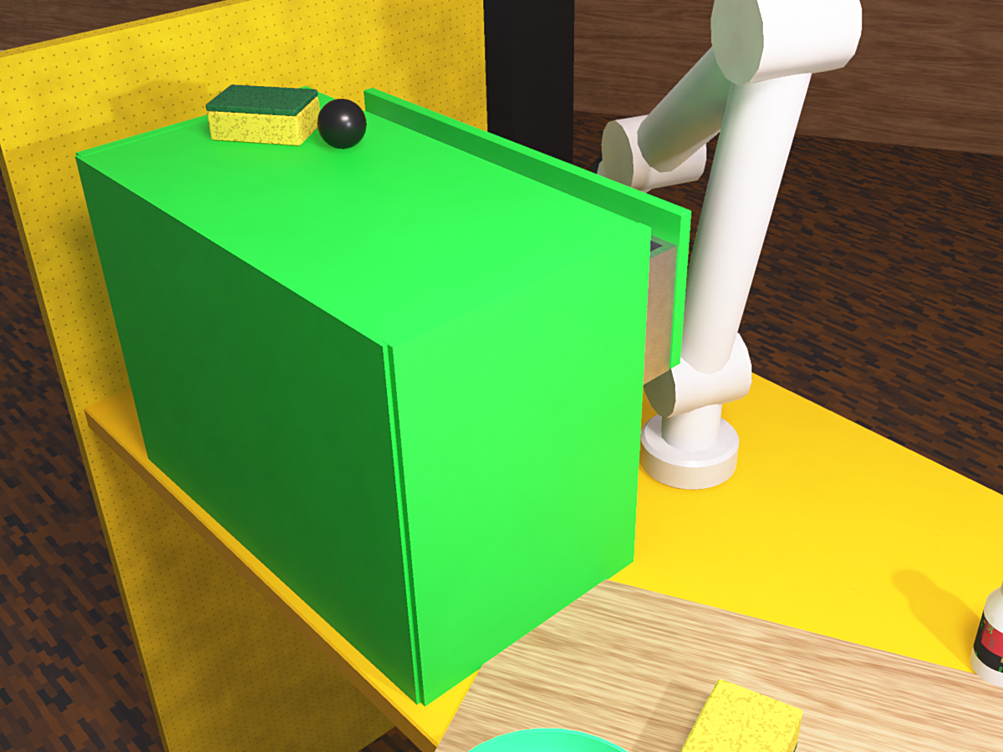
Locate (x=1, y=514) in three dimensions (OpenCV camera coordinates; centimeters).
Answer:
(-104.6, 28.9, 239.6)

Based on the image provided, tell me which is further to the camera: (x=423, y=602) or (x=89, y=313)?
(x=89, y=313)

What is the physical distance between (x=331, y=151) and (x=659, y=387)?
14.69 inches

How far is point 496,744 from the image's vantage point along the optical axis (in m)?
0.811

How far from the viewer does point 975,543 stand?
1.047 meters

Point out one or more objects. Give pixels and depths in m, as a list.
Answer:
- ball (342, 124): 0.973 m

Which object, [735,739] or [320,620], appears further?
[320,620]

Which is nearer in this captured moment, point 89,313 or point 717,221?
point 717,221

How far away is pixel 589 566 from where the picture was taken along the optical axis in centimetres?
98.9

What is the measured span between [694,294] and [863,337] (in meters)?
2.035

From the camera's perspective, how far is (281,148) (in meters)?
1.007

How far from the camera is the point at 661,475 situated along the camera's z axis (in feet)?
3.677

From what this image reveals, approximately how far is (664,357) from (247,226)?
0.361m

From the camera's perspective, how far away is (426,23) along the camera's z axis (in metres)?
1.372

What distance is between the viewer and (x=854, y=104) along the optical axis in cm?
393.6

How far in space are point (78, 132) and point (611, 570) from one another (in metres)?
0.675

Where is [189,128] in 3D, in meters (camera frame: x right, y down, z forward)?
(-0.287, -0.228, 1.054)

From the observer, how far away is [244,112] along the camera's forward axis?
100.1 centimetres
